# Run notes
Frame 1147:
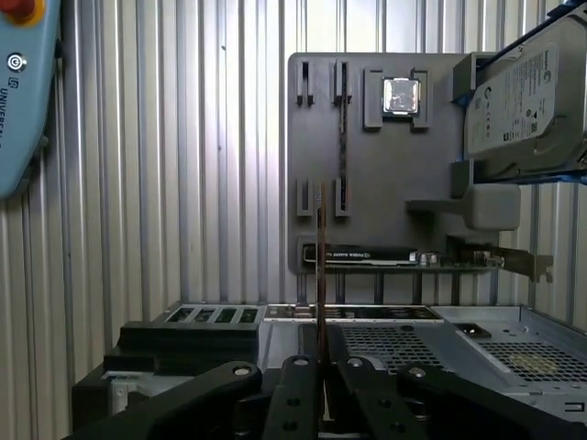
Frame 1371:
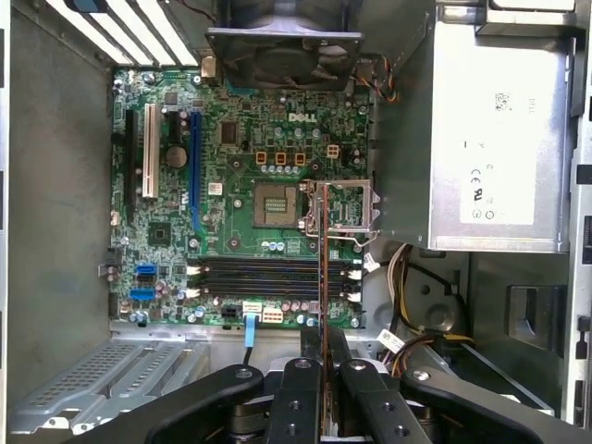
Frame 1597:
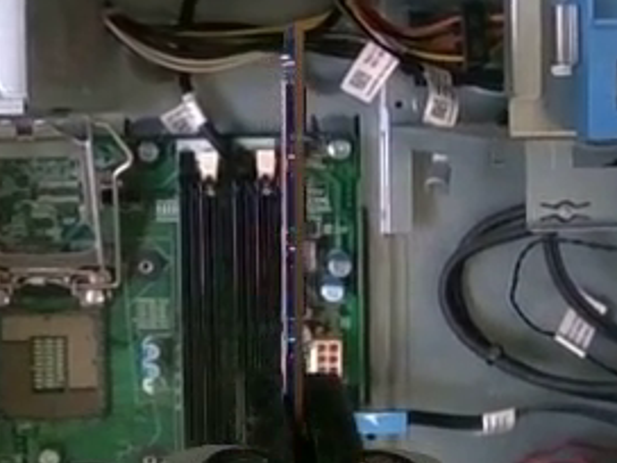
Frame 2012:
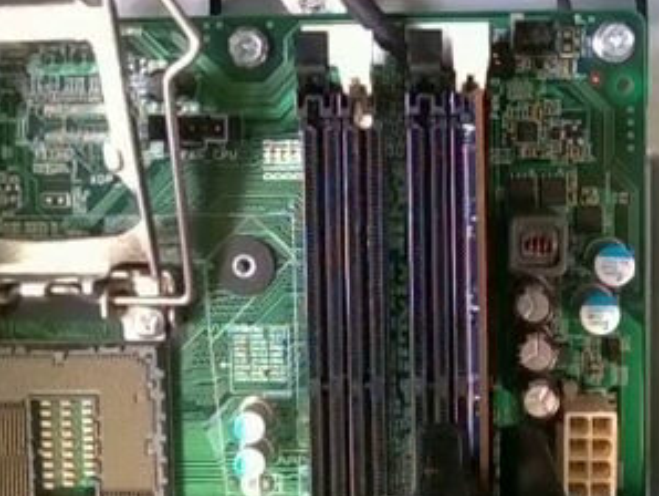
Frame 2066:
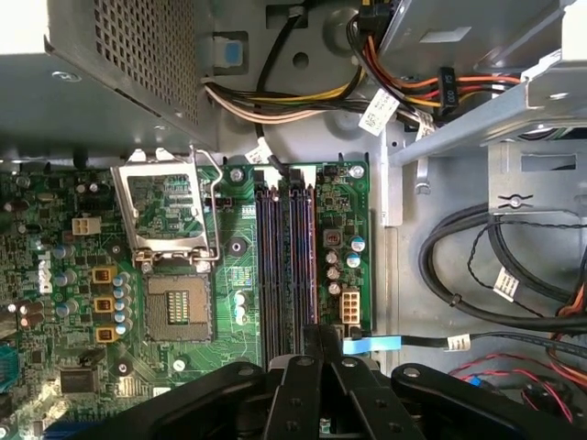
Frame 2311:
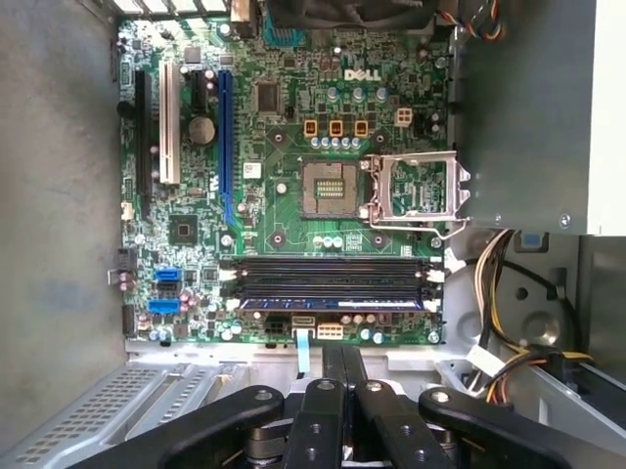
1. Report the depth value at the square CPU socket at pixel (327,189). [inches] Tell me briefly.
About 11.4 inches.
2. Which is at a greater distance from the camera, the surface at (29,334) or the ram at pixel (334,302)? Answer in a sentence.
That would be the ram at pixel (334,302).
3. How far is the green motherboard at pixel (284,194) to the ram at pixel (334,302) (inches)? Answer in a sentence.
They're about 3.5 inches apart.
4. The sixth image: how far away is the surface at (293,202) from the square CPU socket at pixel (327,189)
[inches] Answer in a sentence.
That's roughly 1.1 inches.
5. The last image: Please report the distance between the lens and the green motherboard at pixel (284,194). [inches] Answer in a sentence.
The camera is 11.5 inches from the green motherboard at pixel (284,194).
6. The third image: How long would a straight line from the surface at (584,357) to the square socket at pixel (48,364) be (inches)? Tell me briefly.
Roughly 8.1 inches.
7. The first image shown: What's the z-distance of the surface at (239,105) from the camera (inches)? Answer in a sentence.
It's 14.0 inches away.
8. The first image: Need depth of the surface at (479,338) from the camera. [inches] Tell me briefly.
Estimated at 12.3 inches.
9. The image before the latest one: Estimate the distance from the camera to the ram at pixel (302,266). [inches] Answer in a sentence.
Its depth is about 8.5 inches.
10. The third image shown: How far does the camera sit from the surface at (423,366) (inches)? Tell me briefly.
14.5 inches from the camera.
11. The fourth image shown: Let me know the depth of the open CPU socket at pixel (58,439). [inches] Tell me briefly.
Estimated at 7.4 inches.
